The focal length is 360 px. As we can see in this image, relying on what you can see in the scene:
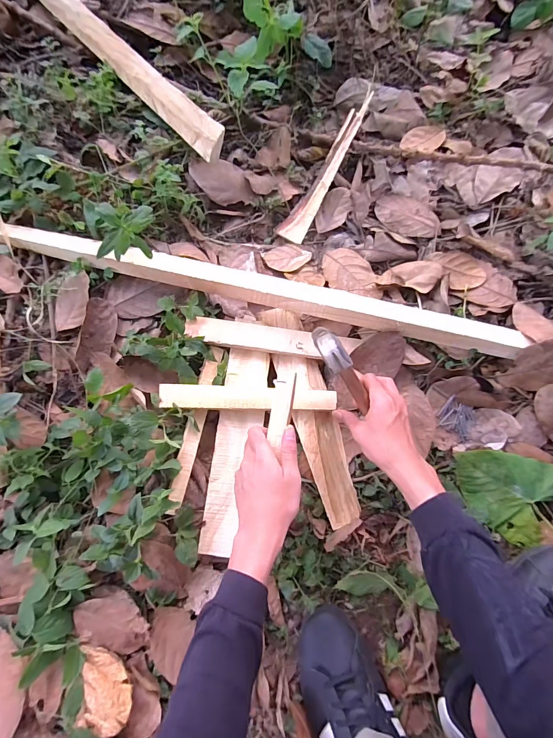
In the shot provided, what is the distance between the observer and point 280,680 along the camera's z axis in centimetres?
48.9

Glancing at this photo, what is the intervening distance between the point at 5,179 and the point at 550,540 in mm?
978

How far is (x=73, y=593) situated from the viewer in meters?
0.478

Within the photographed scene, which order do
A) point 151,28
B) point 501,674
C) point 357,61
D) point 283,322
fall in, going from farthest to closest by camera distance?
point 357,61, point 151,28, point 283,322, point 501,674

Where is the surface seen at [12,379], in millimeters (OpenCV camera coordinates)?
(-383, 15, 521)

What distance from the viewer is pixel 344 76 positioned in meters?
0.716

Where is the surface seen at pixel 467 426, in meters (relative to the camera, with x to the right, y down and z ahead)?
(0.299, 0.090, 0.564)

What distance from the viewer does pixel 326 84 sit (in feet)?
2.279

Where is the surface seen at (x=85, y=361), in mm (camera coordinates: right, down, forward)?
(-295, -11, 557)

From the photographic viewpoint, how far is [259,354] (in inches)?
22.43

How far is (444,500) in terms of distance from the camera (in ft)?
1.289

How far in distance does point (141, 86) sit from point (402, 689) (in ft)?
3.230

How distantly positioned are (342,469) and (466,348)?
26.6 centimetres

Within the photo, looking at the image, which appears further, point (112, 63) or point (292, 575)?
point (112, 63)

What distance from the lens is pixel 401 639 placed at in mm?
485

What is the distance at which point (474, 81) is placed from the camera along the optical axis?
713 mm

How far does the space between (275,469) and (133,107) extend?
2.135 ft

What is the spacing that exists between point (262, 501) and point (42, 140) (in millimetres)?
674

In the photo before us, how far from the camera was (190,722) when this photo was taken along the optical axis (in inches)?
12.17

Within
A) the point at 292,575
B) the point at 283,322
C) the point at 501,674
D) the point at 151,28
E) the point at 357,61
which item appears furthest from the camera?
the point at 357,61

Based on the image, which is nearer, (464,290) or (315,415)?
(315,415)

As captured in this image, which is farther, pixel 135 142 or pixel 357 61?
pixel 357 61

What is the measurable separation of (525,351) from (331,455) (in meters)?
0.319
